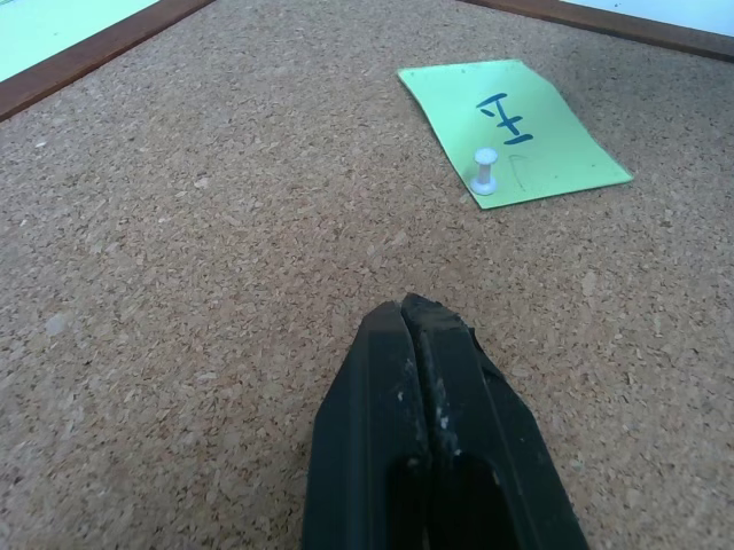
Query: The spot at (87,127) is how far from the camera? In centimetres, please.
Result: ~15.1 cm
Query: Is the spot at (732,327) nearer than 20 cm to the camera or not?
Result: yes
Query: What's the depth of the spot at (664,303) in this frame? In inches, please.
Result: ~4.4 in
